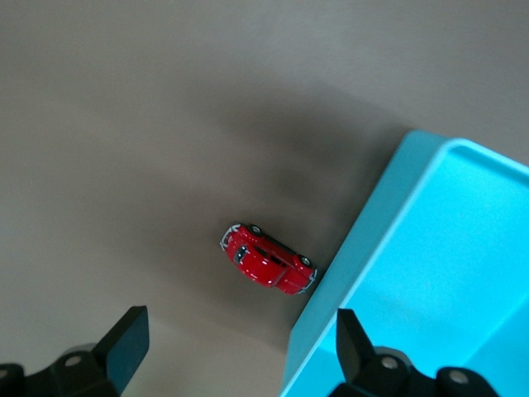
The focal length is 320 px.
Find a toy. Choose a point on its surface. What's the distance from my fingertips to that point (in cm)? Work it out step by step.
Where the fingertips would meet: at (245, 316), depth ≈ 16.4 cm
Toy: at (269, 259), depth ≈ 34.7 cm
Forward = object depth − fingertip depth = 34.7 − 16.4 = 18.3 cm
Right of the fingertips ≈ 1.4 cm
Down from the fingertips ≈ 0.5 cm
Distance = √(forward² + right² + down²) = √(18.3² + 1.4² + 0.5²) = 18.4 cm
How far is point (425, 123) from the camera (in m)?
0.308
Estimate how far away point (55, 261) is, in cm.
42.5
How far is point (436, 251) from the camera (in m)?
0.357
